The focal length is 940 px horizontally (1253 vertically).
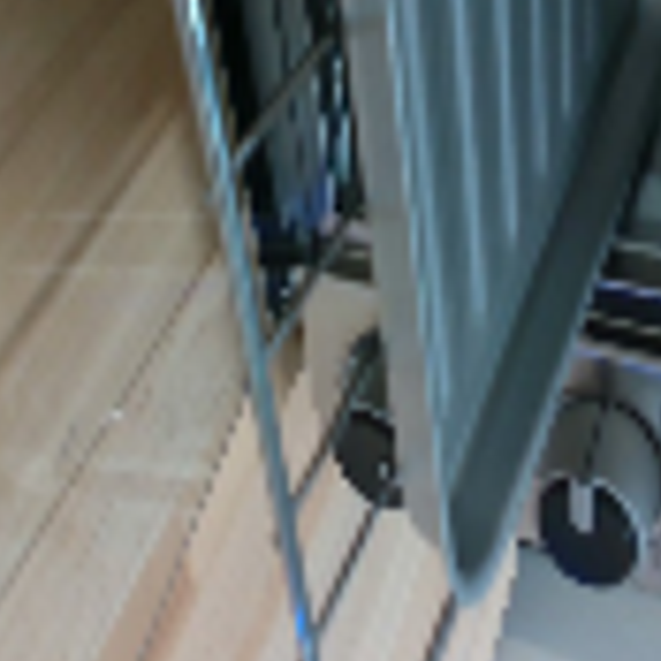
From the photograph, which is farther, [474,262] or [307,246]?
[307,246]

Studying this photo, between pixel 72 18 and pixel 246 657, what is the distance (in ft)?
0.638

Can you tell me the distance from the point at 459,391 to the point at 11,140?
0.358ft

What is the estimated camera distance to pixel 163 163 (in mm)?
265

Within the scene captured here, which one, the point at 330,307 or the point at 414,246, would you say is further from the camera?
the point at 330,307

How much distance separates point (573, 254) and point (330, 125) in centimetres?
8.4

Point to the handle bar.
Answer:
(262, 398)

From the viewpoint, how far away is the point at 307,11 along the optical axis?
0.895 feet

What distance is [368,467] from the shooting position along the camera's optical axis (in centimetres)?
30.3

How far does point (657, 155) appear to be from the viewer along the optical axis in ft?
0.951

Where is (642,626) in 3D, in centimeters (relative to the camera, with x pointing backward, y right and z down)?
(-83.2, 27.4, 19.5)

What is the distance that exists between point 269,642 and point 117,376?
5.56 inches

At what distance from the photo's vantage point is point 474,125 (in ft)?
0.642

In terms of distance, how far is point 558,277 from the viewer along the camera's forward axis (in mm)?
250

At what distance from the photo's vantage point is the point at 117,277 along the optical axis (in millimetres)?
252

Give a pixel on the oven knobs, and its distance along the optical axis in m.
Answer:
[596, 520], 0.274 m

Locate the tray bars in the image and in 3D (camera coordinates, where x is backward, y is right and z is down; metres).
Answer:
(512,102), at (-0.216, 0.042, -0.039)

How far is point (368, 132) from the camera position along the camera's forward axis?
14.9 centimetres

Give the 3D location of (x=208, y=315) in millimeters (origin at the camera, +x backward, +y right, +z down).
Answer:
(-293, -38, -4)
